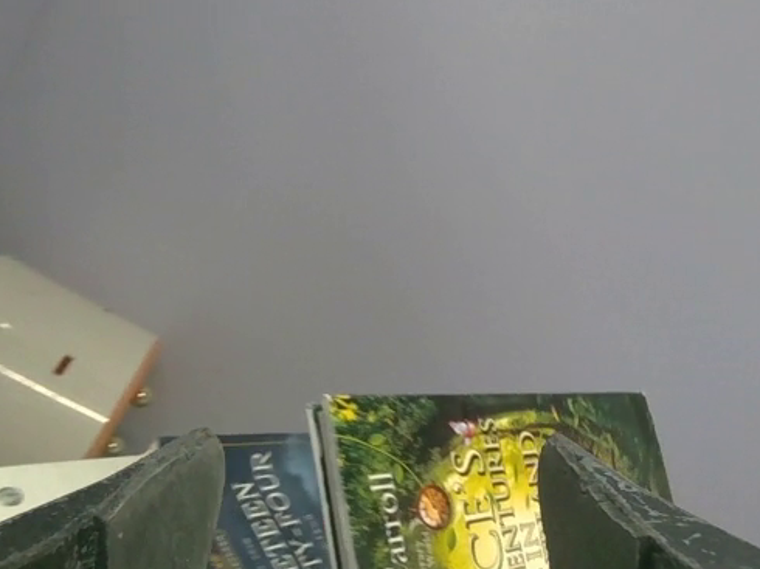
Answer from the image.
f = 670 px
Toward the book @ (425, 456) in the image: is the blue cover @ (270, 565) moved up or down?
Up.

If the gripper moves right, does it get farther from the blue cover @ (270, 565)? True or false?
True.

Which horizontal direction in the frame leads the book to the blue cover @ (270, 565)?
Left.

